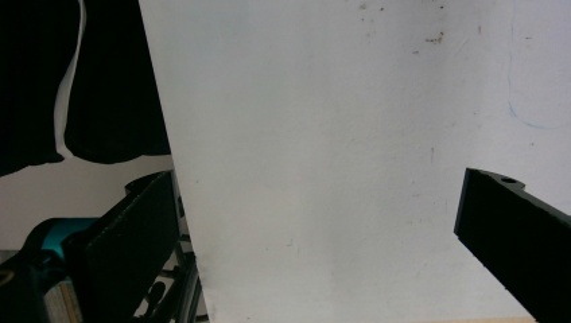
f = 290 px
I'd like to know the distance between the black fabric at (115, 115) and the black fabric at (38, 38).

0.101 m

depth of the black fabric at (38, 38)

0.300 m

